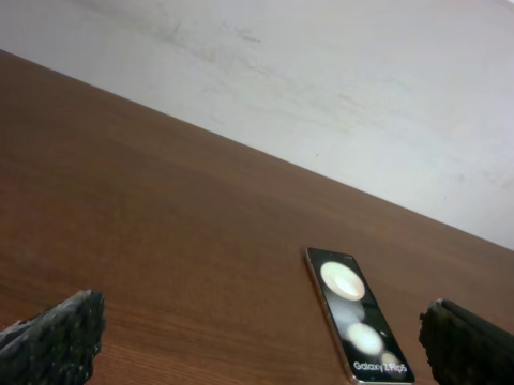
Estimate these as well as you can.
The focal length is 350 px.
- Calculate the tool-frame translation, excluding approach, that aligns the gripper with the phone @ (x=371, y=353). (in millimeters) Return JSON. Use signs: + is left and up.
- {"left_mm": -95, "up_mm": -207}
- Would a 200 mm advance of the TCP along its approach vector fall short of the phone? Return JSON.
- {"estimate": false}
